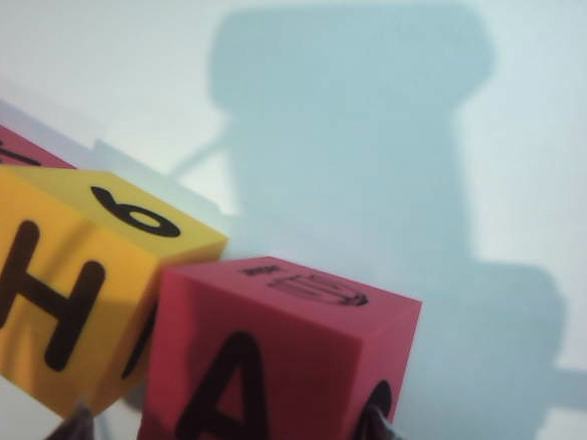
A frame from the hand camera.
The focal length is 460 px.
Q: The yellow block at x=54, y=303 is the target. How far do I shift sideways and vertically to align?
A: right by 4.6 centimeters / up by 0.8 centimeters B: left by 4.6 centimeters / up by 0.8 centimeters
A: B
Q: Determine the left-right offset of the red block at x=265, y=383 from the fingertips. Answer in cm.
A: right by 0.8 centimeters
Q: Tell me how much farther the gripper must advance to line up with the yellow block at x=54, y=303.
A: 5.8 centimeters B: 1.2 centimeters C: 2.7 centimeters
A: C
